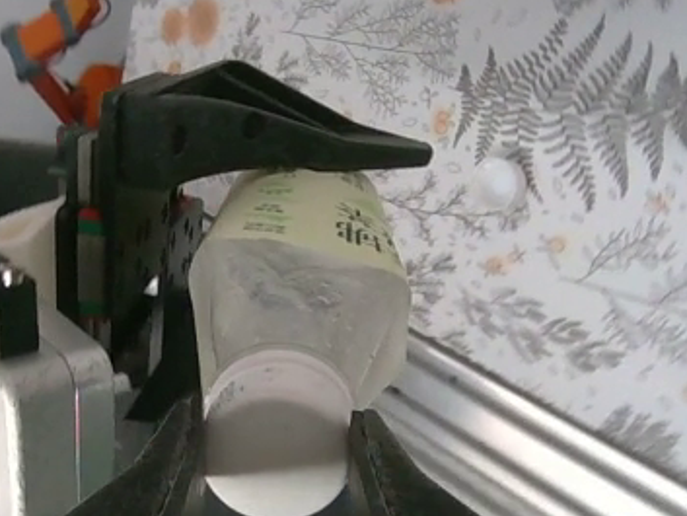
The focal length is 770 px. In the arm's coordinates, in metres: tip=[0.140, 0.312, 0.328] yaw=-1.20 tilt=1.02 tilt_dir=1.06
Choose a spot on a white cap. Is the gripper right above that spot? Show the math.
White cap: pixel (275, 452)
Where the gripper would land: (284, 420)
Error right in the image ≈ 0.005 m
Error up in the image ≈ -0.004 m
Image right, in the arm's axes = (cos(yaw), sin(yaw)) = (cos(-1.20), sin(-1.20)) = (0.362, -0.932)
Image up, in the arm's axes = (-sin(yaw), cos(yaw)) = (0.932, 0.362)
Move = error right × image right + error up × image up = 0.005 × (0.362, -0.932) + (-0.004) × (0.932, 0.362) = (-0.002, -0.006) m
Goal = tip + move = (0.140, 0.312) + (-0.002, -0.006) = (0.138, 0.306) m
Length of the move = √((-0.002)² + (-0.006)²) = 0.006 m
Lined up (within 0.02 m)? 0.006 < 0.02, so yes
